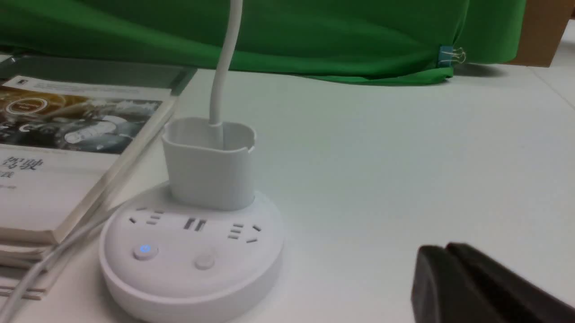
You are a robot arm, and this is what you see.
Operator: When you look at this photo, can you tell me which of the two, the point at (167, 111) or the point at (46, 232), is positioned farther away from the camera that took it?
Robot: point at (167, 111)
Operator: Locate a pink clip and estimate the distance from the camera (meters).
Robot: not found
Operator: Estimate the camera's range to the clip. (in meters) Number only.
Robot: 0.623
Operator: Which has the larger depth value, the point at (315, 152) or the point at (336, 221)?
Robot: point at (315, 152)
